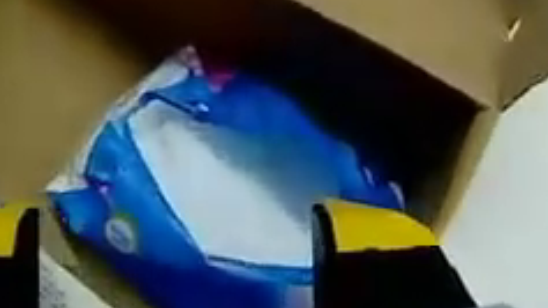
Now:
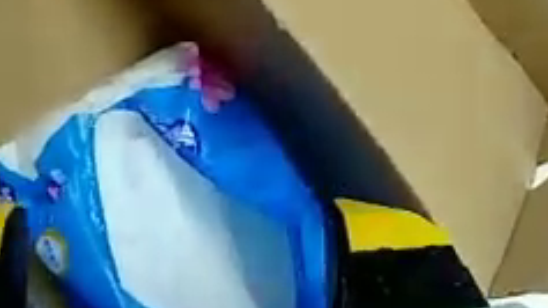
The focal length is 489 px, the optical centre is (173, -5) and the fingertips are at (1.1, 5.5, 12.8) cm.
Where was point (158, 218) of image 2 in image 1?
[206, 177]
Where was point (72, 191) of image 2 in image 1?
[127, 177]
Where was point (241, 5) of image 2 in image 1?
out of view
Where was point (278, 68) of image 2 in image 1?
[273, 35]
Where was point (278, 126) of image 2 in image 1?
[280, 80]
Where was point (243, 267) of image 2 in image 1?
[293, 190]
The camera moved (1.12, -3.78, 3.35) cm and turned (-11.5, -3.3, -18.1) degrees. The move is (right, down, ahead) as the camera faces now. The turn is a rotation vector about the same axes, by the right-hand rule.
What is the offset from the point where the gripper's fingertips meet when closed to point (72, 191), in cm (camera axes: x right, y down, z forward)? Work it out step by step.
Match in image 1: (127, 177)
Lens distortion: large, but it mostly cancels out here
Corrected for the turn = (127, 177) rotated by (11.5, 3.3, 18.1) degrees = (120, 55)
Parallax in y = 55 - 191 = -136 px
Pixels from centre = 55 - (-5) = 60 px
Depth = (focal length · move down - pixels from centre · move ahead) / parallax = (489 · (-3.78) - 60 · 3.35) / (-136) = (-1848.42 - 201) / (-136) = -2049.42 / (-136) = 15.1 cm
Right of the camera ≈ -3.3 cm
Down from the camera ≈ 6.5 cm
From the fingertips = (right, down, depth) - fingertips = (-3.3, 6.5, 15.1) - (1.1, 5.5, 12.8) = (-4.4, 1.0, 2.3) cm
Between the fingers? no
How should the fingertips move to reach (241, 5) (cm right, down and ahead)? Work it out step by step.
Match in image 1: out of view, so can't triangulate
Depth ≈ 15.4 cm
Right of the camera = (x - centre x) · depth / focal length = (241 - 173) · 15.4 / 489 = 2.1 cm
Down from the camera = (y - centre y) · depth / focal length = (5 - (-5)) · 15.4 / 489 = 0.3 cm
From the fingertips = (right, down, depth) - fingertips = (2.1, 0.3, 15.4) - (1.1, 5.5, 12.8) = (1.0, -5.2, 2.6) cm
Between the fingers? no
